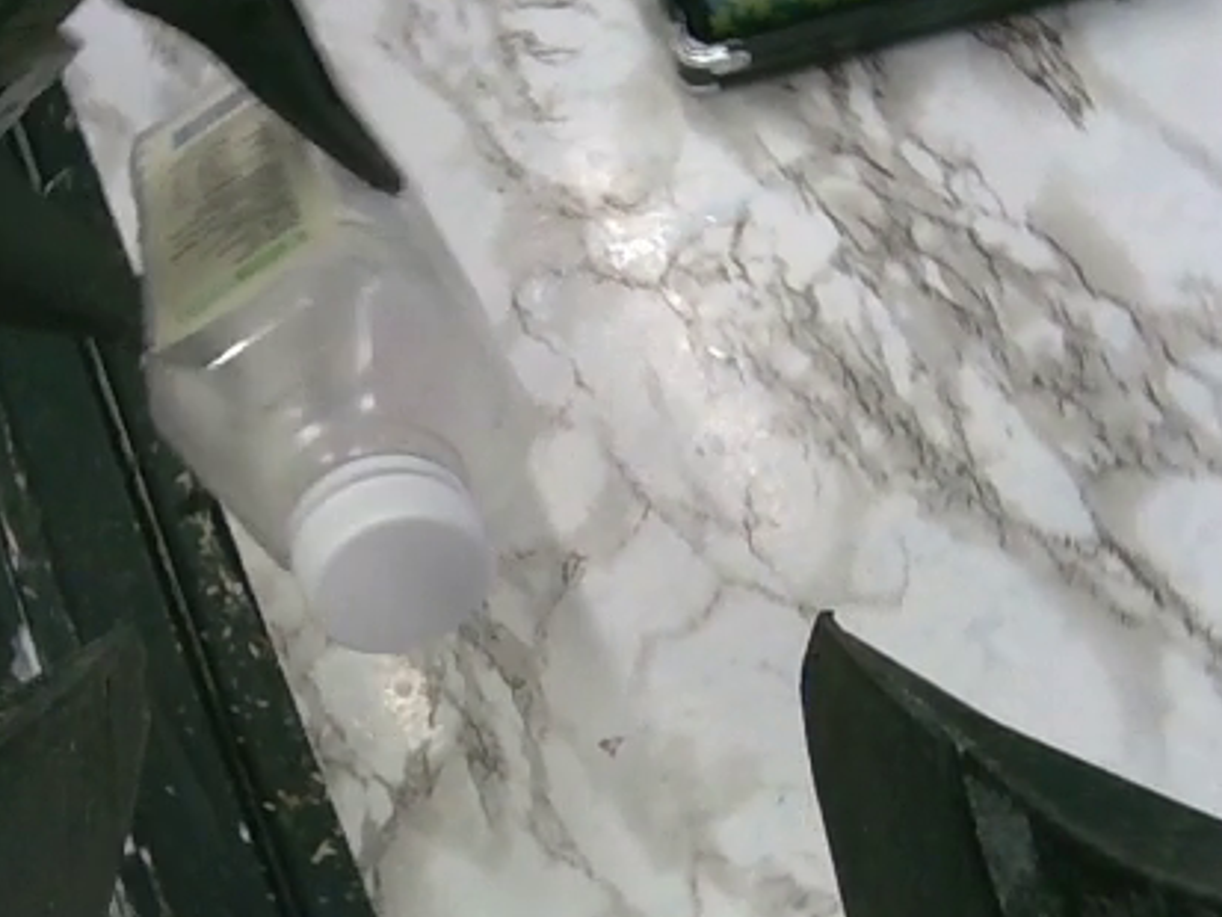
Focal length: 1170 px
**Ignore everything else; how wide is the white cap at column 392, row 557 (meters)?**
roughly 0.038 m

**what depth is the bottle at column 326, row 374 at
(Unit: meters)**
roughly 0.249 m

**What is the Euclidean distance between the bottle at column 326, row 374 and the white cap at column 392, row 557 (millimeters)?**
roughly 47 mm

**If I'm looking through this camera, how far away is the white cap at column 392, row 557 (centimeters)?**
roughly 22.8 cm

